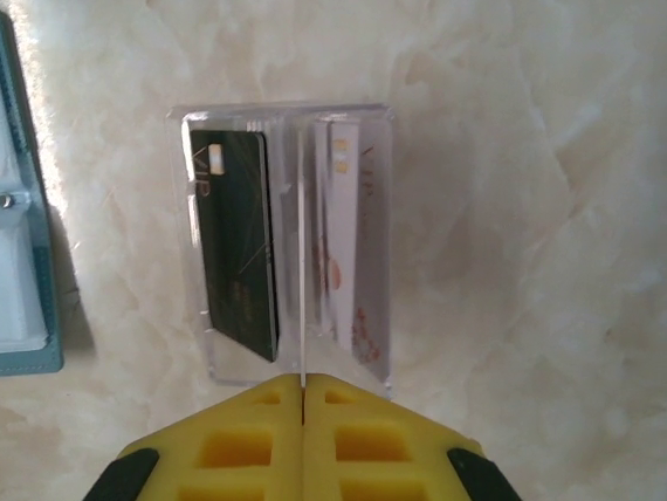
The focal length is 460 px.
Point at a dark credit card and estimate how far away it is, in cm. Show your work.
Position in the image: (229, 160)
Opposite edges: (227, 131), (242, 344)
Apparent size = sqrt((242 - 227)^2 + (344 - 131)^2) = 214 px
Physical size ≈ 8.3 cm
Distance from the camera = focal length * physical size / apparent size = 460 * 8.3 / 214 = 17.8 cm
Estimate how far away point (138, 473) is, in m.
0.058
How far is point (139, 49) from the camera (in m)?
0.189
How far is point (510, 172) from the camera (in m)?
0.205
